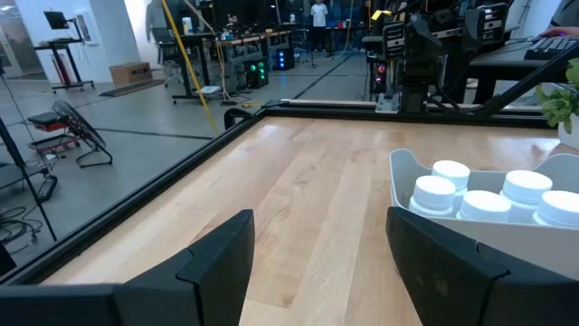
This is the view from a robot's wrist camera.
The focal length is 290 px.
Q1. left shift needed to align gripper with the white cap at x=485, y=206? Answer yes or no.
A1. no

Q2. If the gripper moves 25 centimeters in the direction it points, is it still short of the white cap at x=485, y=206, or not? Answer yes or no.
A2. no

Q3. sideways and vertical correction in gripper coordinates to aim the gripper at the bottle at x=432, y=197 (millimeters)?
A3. right: 121 millimeters, then down: 66 millimeters

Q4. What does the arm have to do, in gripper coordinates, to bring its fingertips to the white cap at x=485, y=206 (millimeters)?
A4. right: 155 millimeters, then down: 62 millimeters, then forward: 125 millimeters

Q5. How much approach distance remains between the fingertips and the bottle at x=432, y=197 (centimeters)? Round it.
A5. about 15 centimeters

